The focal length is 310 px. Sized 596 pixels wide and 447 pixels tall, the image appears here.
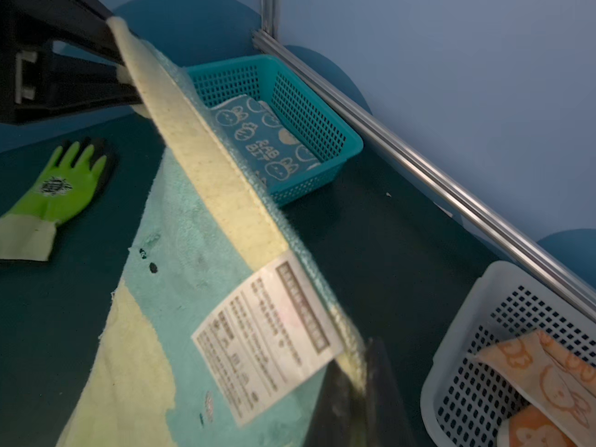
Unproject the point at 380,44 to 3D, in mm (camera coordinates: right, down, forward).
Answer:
(163, -329, 559)

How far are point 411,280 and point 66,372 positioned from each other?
19.35 inches

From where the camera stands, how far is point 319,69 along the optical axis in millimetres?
726

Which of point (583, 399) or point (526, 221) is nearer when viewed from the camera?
point (583, 399)

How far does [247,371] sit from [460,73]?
53.9 cm

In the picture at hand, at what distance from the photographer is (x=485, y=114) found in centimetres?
46.1

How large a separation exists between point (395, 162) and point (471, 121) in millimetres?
172

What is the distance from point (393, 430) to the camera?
0.066 metres

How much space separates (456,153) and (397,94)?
0.534 feet

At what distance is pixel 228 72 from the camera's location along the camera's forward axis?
67.3 cm

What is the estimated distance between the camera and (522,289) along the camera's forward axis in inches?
16.99

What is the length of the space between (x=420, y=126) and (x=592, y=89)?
0.275 meters

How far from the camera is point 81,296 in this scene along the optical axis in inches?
19.22

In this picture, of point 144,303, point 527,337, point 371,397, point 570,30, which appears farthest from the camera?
point 527,337

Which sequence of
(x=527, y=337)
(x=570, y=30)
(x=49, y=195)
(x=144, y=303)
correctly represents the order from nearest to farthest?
(x=144, y=303) < (x=570, y=30) < (x=527, y=337) < (x=49, y=195)

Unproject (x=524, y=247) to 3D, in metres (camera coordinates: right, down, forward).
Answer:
(0.391, 0.039, 0.488)

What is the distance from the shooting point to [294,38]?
0.748 m

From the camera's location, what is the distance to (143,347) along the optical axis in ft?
0.640

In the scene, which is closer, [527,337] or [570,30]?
[570,30]

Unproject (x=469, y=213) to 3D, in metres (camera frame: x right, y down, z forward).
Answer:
(0.321, -0.019, 0.536)

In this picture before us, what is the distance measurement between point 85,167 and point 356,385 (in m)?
0.652

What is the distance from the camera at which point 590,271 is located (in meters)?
0.441

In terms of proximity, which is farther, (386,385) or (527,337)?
(527,337)
